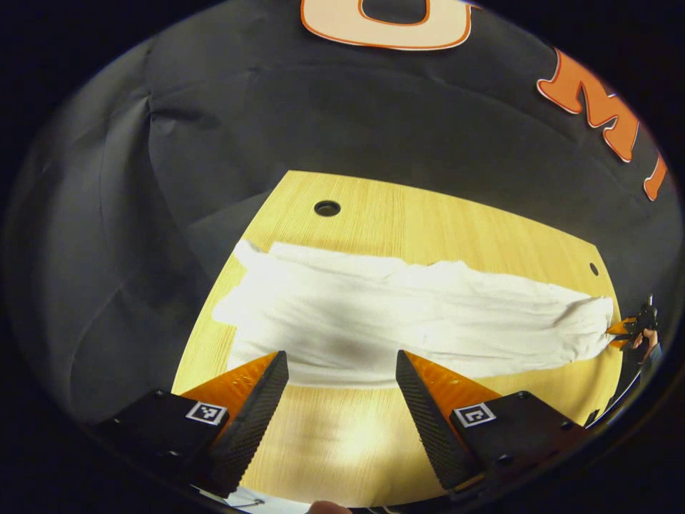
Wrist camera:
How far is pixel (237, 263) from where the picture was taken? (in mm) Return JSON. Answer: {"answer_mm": 392}
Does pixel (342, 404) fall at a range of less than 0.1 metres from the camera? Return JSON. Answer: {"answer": false}
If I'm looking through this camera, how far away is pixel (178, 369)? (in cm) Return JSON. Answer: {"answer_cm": 24.6}
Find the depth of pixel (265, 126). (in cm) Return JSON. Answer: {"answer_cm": 42.6}
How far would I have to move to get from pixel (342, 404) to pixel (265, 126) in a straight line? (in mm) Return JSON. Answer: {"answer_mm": 618}
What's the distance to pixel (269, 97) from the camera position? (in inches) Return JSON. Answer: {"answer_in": 14.0}
